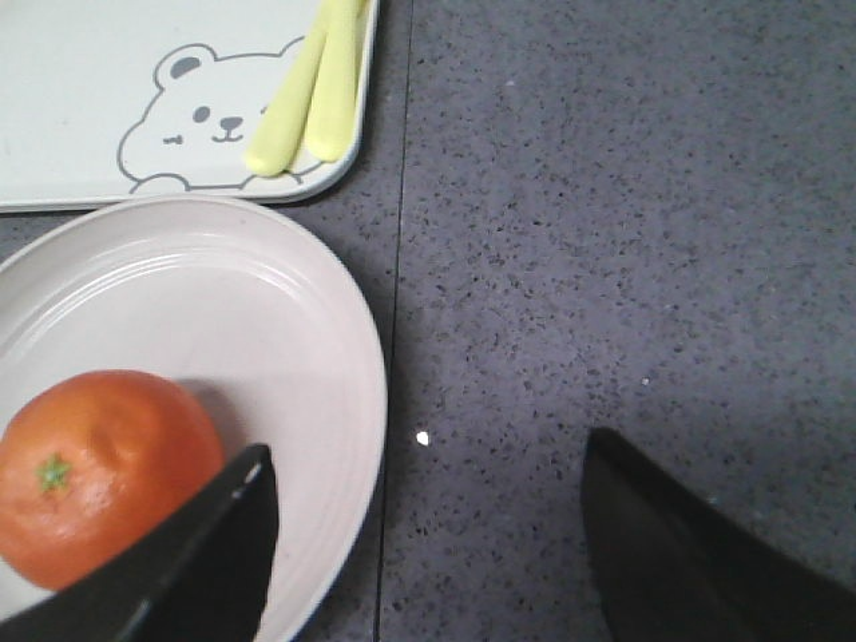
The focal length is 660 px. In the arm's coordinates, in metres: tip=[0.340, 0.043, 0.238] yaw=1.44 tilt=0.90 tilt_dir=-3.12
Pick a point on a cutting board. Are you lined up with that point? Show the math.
Cutting board: at (131, 99)
Going straight down, the gripper lands at: (512, 581)
Gap right in the image ≈ -0.178 m
Gap up in the image ≈ 0.239 m
Image right, in the arm's axes = (cos(yaw), sin(yaw)) = (cos(1.44), sin(1.44)) = (0.130, 0.991)
Image up, in the arm's axes = (-sin(yaw), cos(yaw)) = (-0.991, 0.130)
Move = gap right * image right + gap up * image up = -0.178 * (0.130, 0.991) + 0.239 * (-0.991, 0.130) = (-0.260, -0.145) m
New position = tip + move = (0.340, 0.043) + (-0.260, -0.145) = (0.080, -0.102) m
Distance to move = sqrt((-0.260)^2 + (-0.145)^2) = 0.298 m
Lined up (within 0.02 m)? 0.298 >= 0.02, so no
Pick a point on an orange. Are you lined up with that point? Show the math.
Orange: at (111, 448)
Going straight down, the gripper lands at: (512, 581)
Gap right in the image ≈ -0.110 m
Gap up in the image ≈ 0.033 m
Image right, in the arm's axes = (cos(yaw), sin(yaw)) = (cos(1.44), sin(1.44)) = (0.130, 0.991)
Image up, in the arm's axes = (-sin(yaw), cos(yaw)) = (-0.991, 0.130)
Move = gap right * image right + gap up * image up = -0.110 * (0.130, 0.991) + 0.033 * (-0.991, 0.130) = (-0.047, -0.105) m
New position = tip + move = (0.340, 0.043) + (-0.047, -0.105) = (0.293, -0.062) m
Distance to move = sqrt((-0.047)^2 + (-0.105)^2) = 0.115 m
Lined up (within 0.02 m)? 0.115 >= 0.02, so no
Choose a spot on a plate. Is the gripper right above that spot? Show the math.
Plate: at (209, 293)
Going straight down, the gripper lands at: (512, 581)
Gap right in the image ≈ -0.118 m
Gap up in the image ≈ 0.117 m
Image right, in the arm's axes = (cos(yaw), sin(yaw)) = (cos(1.44), sin(1.44)) = (0.130, 0.991)
Image up, in the arm's axes = (-sin(yaw), cos(yaw)) = (-0.991, 0.130)
Move = gap right * image right + gap up * image up = -0.118 * (0.130, 0.991) + 0.117 * (-0.991, 0.130) = (-0.131, -0.102) m
New position = tip + move = (0.340, 0.043) + (-0.131, -0.102) = (0.209, -0.059) m
Distance to move = sqrt((-0.131)^2 + (-0.102)^2) = 0.166 m
Lined up (within 0.02 m)? 0.166 >= 0.02, so no
